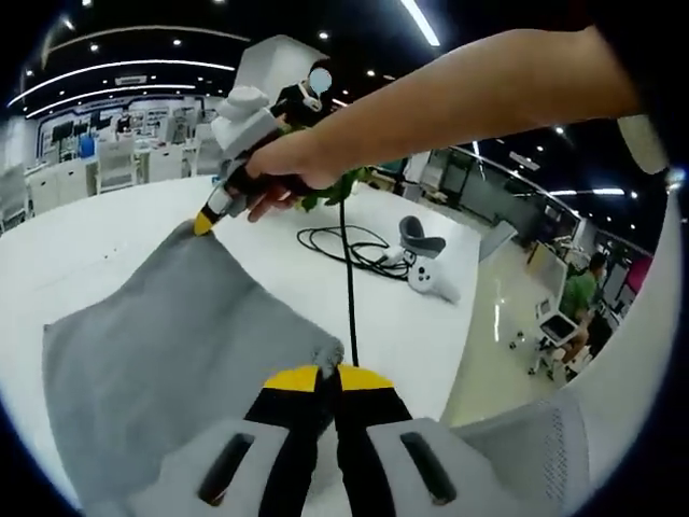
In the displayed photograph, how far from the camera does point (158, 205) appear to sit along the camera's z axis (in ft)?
1.798

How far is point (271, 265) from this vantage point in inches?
17.45

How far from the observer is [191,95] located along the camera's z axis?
12.037ft

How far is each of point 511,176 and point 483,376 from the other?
5.661m

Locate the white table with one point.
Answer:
[97, 242]

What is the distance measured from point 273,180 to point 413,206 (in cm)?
133.4

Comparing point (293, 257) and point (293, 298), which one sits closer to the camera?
point (293, 298)

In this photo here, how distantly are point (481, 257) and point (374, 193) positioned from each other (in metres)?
0.819

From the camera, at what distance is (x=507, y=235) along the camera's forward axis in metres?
0.832

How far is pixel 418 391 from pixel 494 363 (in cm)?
184.4

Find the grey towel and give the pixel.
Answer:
(162, 355)

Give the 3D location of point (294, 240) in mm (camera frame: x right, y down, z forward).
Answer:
(-107, -54, 557)

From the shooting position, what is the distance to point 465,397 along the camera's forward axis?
117.7cm

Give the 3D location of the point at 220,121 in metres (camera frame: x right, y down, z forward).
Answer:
(-0.146, -0.175, 0.215)

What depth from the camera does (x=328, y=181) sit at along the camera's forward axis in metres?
0.233

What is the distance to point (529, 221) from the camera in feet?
14.788

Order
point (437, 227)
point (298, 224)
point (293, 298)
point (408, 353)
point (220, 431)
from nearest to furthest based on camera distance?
1. point (220, 431)
2. point (408, 353)
3. point (293, 298)
4. point (298, 224)
5. point (437, 227)

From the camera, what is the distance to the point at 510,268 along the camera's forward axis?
3.567 m

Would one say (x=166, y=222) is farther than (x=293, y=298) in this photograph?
Yes
